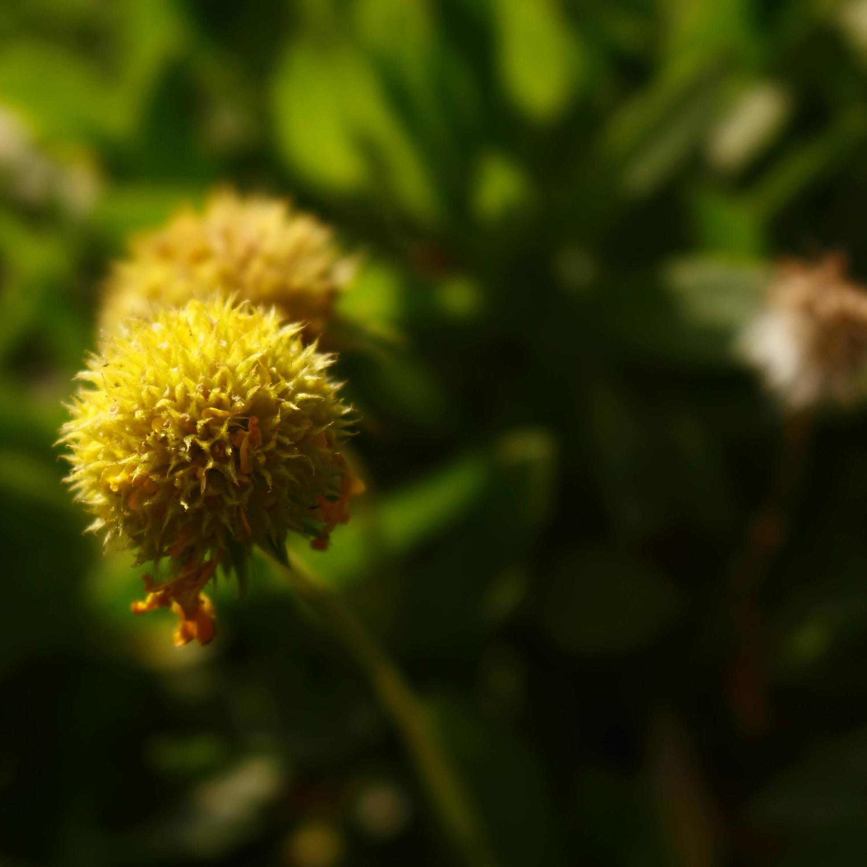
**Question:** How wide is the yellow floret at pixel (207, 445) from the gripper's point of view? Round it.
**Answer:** About 0.02 m.

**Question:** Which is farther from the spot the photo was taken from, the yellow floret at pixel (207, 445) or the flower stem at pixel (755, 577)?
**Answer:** The flower stem.

